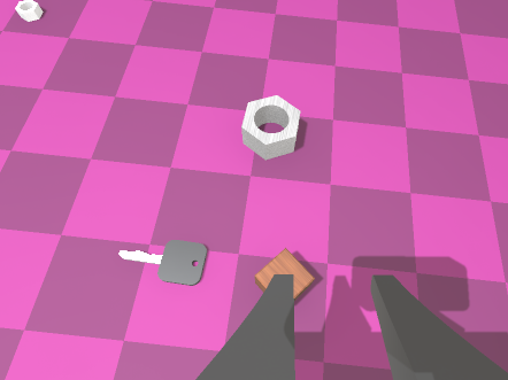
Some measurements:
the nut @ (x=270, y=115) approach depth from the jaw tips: 0.172 m
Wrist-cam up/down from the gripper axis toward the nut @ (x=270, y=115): up
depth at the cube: 0.193 m
